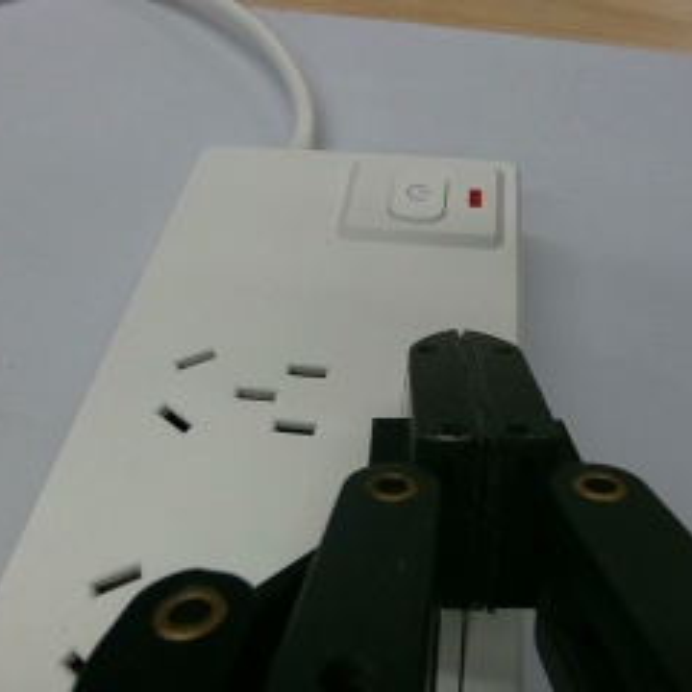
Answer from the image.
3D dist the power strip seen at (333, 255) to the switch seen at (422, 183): 3.0 centimeters
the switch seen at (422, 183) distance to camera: 15.3 centimeters
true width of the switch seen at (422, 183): 1.2 centimeters
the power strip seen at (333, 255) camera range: 14.2 centimeters
